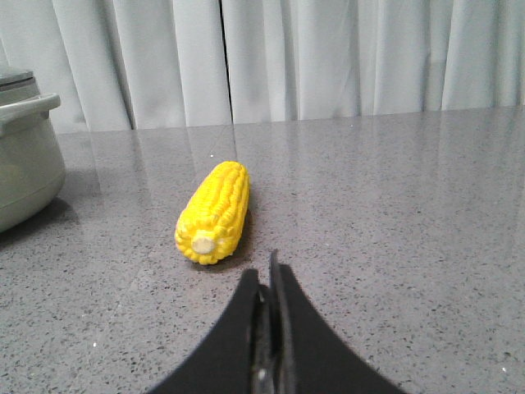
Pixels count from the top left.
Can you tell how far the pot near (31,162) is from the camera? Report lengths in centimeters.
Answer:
About 38.6 cm
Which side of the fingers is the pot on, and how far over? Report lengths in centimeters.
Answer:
Left by 22.1 cm
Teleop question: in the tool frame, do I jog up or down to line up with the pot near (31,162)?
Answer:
Down
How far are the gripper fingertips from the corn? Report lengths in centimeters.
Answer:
About 18.5 cm
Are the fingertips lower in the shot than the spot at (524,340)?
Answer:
No
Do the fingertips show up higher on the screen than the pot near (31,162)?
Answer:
No
